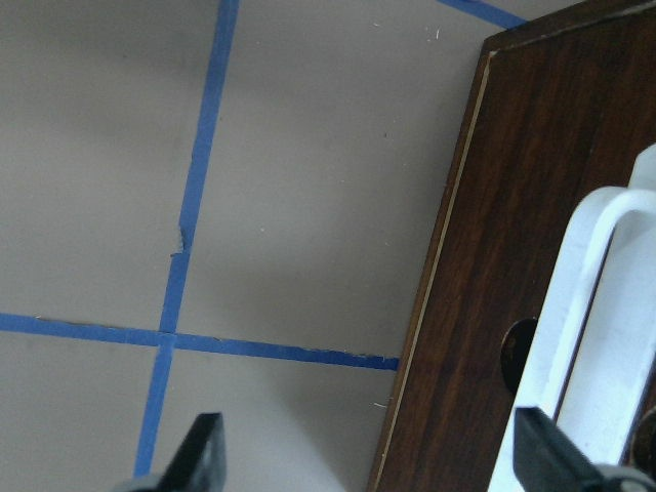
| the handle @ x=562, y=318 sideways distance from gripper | Right by 3 in |
